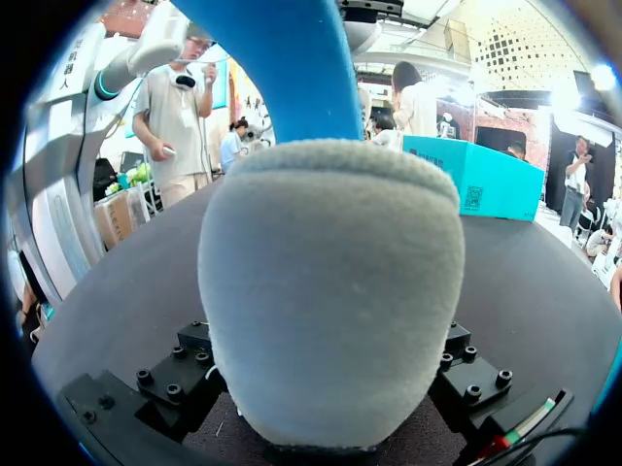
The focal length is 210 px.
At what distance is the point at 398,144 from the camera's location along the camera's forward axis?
4.294 ft

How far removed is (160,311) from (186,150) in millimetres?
983

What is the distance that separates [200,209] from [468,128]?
662.4 cm

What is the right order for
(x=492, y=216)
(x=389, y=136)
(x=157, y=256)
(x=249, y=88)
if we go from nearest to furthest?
(x=157, y=256) → (x=492, y=216) → (x=389, y=136) → (x=249, y=88)

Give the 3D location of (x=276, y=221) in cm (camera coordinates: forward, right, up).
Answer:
(3.6, -0.9, 0.3)

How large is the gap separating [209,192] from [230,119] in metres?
3.817

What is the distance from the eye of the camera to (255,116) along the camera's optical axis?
3.669 metres

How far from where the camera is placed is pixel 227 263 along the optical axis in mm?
39

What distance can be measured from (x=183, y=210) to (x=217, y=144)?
3336 millimetres

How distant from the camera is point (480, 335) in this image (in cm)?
11.4

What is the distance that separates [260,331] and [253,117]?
471.4cm

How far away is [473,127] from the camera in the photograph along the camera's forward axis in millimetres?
4127

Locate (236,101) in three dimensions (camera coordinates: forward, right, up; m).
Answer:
(3.245, -1.833, 2.848)

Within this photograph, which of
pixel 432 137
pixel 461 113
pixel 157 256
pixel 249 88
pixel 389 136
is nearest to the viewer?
pixel 157 256

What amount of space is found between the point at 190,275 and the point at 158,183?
3.033 feet

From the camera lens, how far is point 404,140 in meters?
0.568

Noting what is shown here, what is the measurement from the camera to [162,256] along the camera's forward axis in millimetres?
214

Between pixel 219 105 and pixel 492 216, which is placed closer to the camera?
pixel 492 216

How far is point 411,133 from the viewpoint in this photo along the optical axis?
1239 mm

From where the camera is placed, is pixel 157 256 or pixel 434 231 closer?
pixel 434 231

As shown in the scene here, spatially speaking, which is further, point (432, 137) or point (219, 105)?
point (219, 105)

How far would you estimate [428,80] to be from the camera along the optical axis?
3955mm

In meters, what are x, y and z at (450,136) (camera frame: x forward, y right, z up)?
(3.756, 2.982, 2.441)
